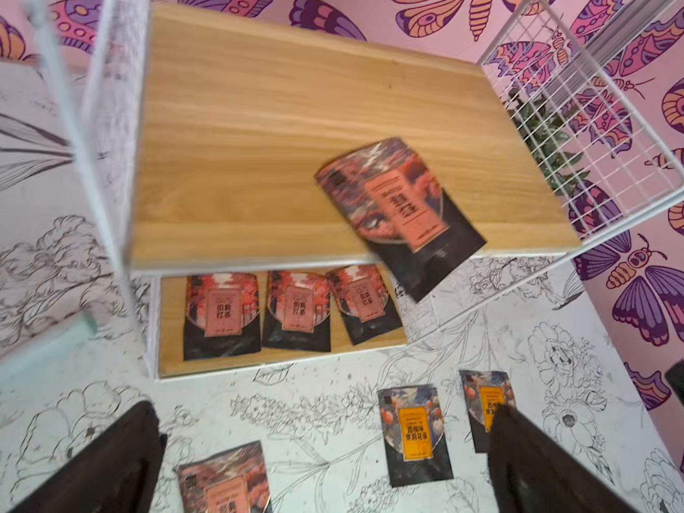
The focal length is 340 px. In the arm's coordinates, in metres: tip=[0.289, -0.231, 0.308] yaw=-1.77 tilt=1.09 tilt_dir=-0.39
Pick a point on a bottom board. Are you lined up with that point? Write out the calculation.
Bottom board: pixel (173, 366)
Going straight down, the gripper lands at: (219, 457)
Gap right in the picture ≈ -0.056 m
Gap up in the picture ≈ 0.069 m
Picture right, in the arm's axes = (cos(yaw), sin(yaw)) = (cos(-1.77), sin(-1.77)) = (-0.198, -0.980)
Picture up, in the arm's axes = (-sin(yaw), cos(yaw)) = (0.980, -0.198)
Move = gap right × picture right + gap up × picture up = -0.056 × (-0.198, -0.980) + 0.069 × (0.980, -0.198) = (0.079, 0.041) m
Goal = tip + move = (0.289, -0.231) + (0.079, 0.041) = (0.368, -0.190) m
Distance to move = √(0.079² + 0.041²) = 0.089 m
Lined up (within 0.02 m)? 0.089 ≥ 0.02, so no
